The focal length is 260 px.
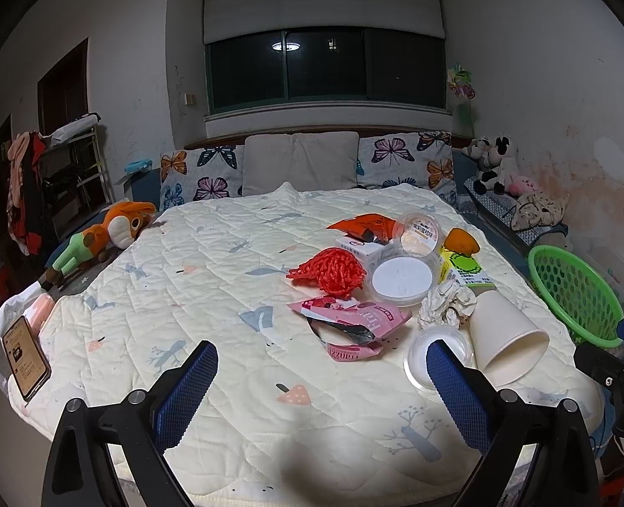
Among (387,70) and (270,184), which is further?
(387,70)

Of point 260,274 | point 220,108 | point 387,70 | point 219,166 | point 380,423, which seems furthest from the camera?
point 220,108

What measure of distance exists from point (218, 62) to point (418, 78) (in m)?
1.71

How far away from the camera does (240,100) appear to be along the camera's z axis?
6.185ft

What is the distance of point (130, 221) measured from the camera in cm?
50.5

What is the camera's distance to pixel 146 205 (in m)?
0.54

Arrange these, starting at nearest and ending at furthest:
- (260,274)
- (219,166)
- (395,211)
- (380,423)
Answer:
(380,423)
(260,274)
(395,211)
(219,166)

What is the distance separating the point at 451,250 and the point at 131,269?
548 millimetres

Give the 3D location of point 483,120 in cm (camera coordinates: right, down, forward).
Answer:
(115.2, -93.5, 130.6)

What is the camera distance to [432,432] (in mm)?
157

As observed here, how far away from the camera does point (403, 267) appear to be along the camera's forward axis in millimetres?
308

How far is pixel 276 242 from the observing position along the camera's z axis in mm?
452

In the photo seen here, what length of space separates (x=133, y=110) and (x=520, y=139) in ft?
7.88

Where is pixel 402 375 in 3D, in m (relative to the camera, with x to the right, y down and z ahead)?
(0.084, 0.113, 0.212)

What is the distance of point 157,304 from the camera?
32.6cm

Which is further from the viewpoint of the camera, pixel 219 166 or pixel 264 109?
pixel 264 109

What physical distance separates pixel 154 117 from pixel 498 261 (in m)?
1.88

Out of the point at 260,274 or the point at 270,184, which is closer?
the point at 260,274

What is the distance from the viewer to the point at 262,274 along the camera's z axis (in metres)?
0.38

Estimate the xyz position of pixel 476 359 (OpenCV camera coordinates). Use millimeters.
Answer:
(168, 106, 210)

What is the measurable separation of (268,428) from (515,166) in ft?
5.06

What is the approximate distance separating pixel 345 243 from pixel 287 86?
80.30 inches

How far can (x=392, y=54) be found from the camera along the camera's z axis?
63.76 inches
